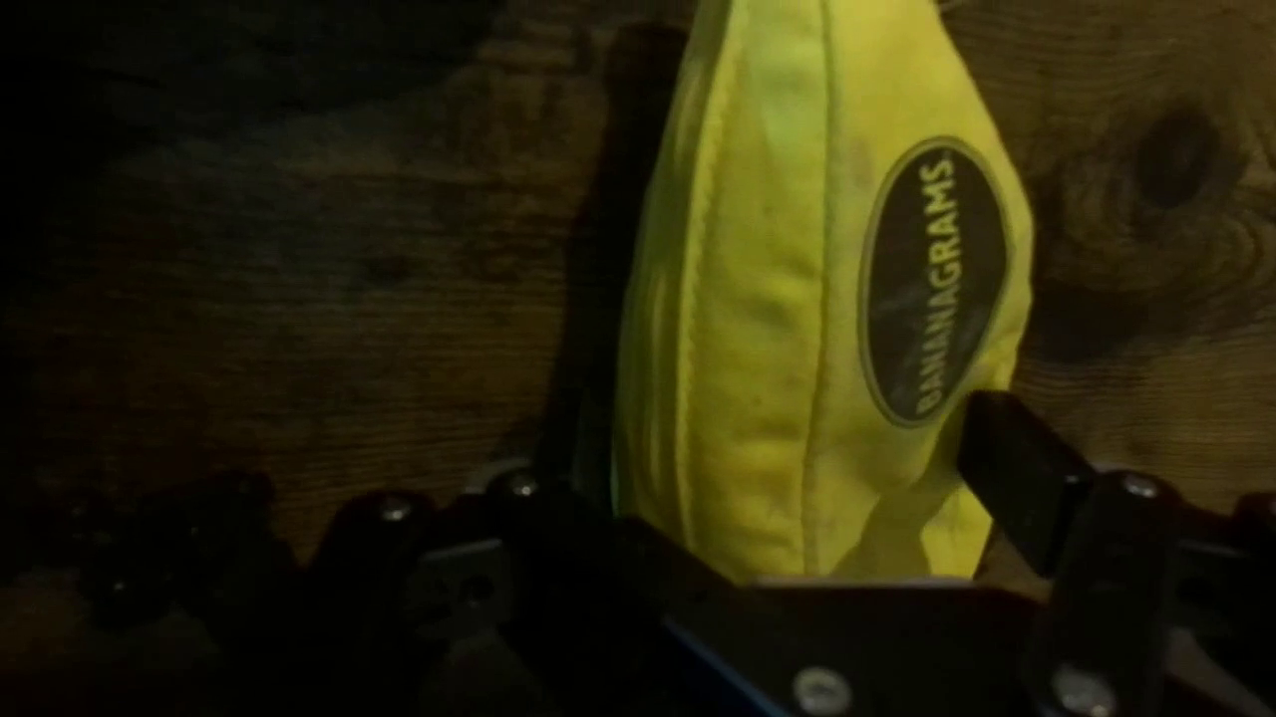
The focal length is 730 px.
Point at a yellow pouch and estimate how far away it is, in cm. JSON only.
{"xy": [825, 302], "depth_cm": 12.3}
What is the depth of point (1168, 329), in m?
0.207
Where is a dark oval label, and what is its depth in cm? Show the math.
Position in the image: (932, 277)
Edge pixels: (907, 424), (956, 139)
Size in the image = √((956 - 907)² + (424 - 139)²) = 289 px
Actual size ≈ 5.1 cm
Depth = focal length × actual size / size in the image = 730 × 5.1 / 289 = 12.9 cm
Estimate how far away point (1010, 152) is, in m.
0.178
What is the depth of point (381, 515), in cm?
10.5
